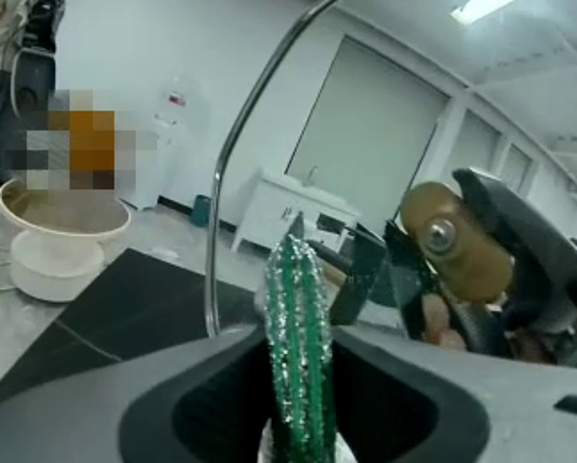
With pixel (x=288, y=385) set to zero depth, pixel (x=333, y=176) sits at 2.90m.
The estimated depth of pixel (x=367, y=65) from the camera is 2.63m.
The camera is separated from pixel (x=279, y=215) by 2.49m.
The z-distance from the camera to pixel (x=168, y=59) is 2.34m.
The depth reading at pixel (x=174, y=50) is 2.32m.
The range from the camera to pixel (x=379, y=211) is 3.19m.
